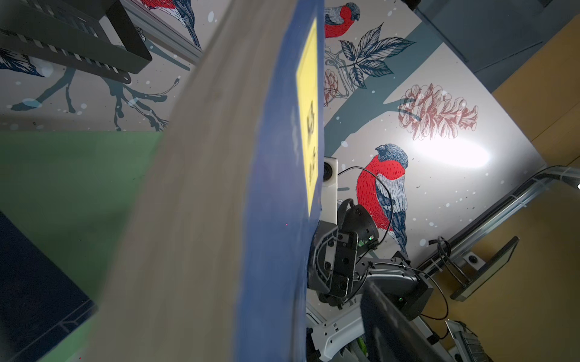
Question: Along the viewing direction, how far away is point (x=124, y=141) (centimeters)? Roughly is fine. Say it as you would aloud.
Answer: thirty-three centimetres

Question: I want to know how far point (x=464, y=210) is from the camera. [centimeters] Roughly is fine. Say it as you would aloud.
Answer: seventy centimetres

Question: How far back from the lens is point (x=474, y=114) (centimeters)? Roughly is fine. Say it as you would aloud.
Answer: sixty-three centimetres

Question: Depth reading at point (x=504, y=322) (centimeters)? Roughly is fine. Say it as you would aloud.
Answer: eighty-one centimetres

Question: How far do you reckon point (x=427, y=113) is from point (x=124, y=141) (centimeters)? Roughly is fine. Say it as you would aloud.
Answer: seventy-nine centimetres

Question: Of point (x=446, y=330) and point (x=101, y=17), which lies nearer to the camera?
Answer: point (x=101, y=17)

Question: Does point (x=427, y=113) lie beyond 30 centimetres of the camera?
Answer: yes

